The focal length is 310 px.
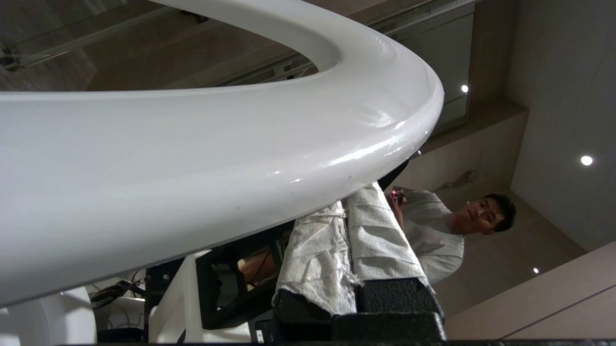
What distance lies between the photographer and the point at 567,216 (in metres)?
2.021

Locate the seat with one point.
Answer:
(192, 158)

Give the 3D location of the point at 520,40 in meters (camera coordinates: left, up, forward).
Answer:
(-1.195, 0.786, 1.787)

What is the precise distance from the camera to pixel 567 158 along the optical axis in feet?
6.067

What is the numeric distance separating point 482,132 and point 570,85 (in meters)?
0.477

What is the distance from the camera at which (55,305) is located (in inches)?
13.73

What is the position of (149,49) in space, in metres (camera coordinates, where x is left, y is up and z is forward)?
(0.782, 0.623, 1.510)

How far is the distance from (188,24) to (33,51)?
107.5 centimetres

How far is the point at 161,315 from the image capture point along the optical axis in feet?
1.527

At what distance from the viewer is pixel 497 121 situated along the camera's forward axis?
1970 mm

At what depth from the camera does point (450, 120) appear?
2.085 m

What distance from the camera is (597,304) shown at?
3.302 ft

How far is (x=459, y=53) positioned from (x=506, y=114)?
0.529 metres

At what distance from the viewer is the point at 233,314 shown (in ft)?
1.090

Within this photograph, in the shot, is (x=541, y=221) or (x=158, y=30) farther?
(x=541, y=221)

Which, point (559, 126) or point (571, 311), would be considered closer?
point (571, 311)

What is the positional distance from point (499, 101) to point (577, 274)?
129.5 centimetres
